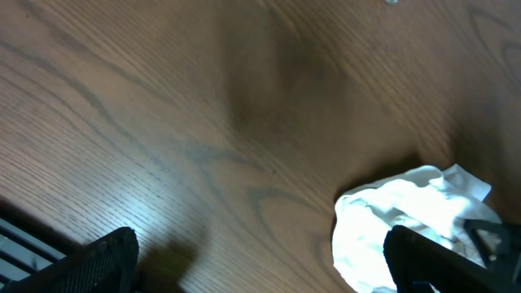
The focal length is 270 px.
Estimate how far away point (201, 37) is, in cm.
34.5
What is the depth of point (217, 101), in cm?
34.8
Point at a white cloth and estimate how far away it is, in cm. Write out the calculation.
Location: (424, 199)
Edges: (332, 250), (487, 205)
Apparent span = sqrt((487 - 332)^2 + (250 - 205)^2) = 161 px
True span ≈ 20.5 cm
Distance = focal length * true span / apparent span = 270 * 20.5 / 161 = 34.4 cm
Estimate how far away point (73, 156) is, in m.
0.31
